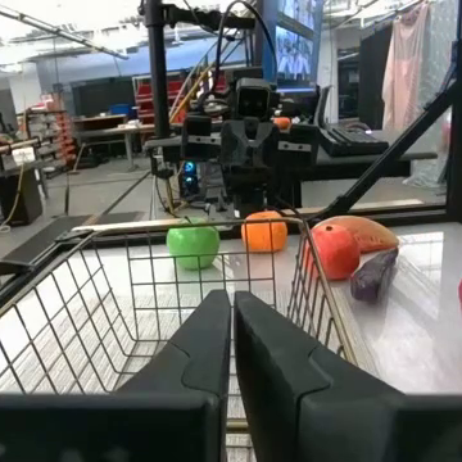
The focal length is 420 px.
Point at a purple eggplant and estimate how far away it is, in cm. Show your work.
Position in the image: (371, 280)
Edge pixels: (365, 263), (388, 286)
Apparent span = sqrt((388 - 365)^2 + (286 - 263)^2) = 33 px
Physical span: about 3.5 cm
Distance = focal length * physical span / apparent span = 420 * 3.5 / 33 = 44.5 cm
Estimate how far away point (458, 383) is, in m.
0.34
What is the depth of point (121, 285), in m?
0.56
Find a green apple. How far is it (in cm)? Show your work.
Position in the image: (191, 241)
Edge pixels: (168, 247), (218, 247)
Apparent span = 218 - 168 = 50 px
Physical span: about 6.9 cm
Distance = focal length * physical span / apparent span = 420 * 6.9 / 50 = 58.0 cm
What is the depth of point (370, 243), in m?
0.57
